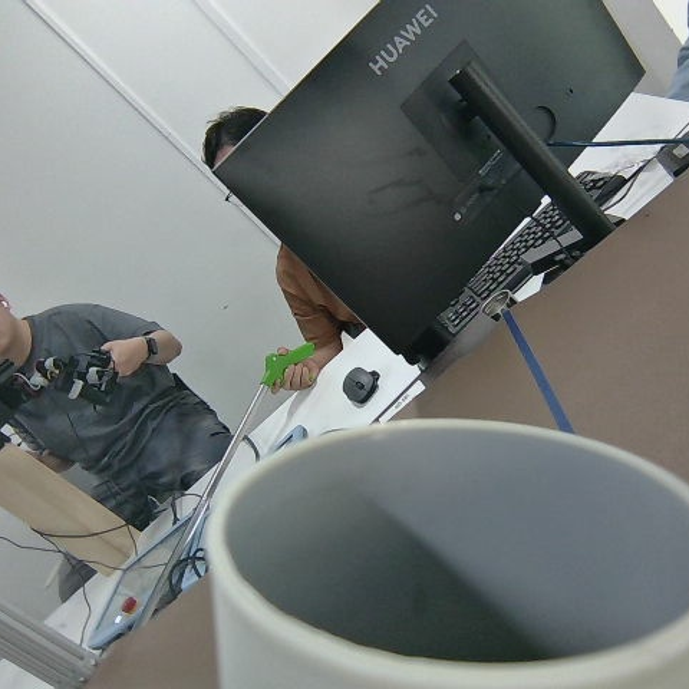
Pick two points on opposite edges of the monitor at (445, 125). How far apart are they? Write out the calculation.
Actual size ≈ 31.5 cm
Edge pixels: (349, 31), (531, 211)
Apparent size = √((531 − 349)² + (211 − 31)²) = 256 px
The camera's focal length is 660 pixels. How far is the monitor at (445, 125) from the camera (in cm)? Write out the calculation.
Depth = focal length × actual size ÷ apparent size = 660 × 31.5 ÷ 256 = 81.2 cm
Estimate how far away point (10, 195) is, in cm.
251.5
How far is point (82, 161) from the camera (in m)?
2.49
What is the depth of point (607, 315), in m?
0.62
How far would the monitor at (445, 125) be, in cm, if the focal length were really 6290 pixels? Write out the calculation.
Depth = focal length × actual size ÷ apparent size = 6290 × 31.5 ÷ 256 = 774.0 cm
